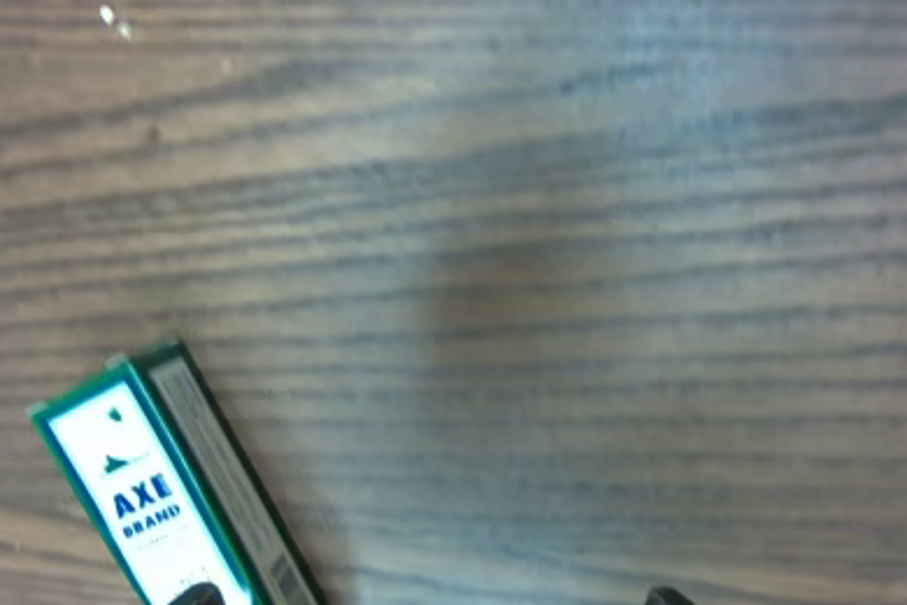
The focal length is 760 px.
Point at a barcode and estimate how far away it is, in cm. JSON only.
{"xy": [287, 578], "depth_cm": 19.2}
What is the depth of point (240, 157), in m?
0.183
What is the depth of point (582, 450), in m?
0.187
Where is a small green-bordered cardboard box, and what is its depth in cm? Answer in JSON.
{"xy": [138, 433], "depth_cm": 17.4}
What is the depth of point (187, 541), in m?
0.176
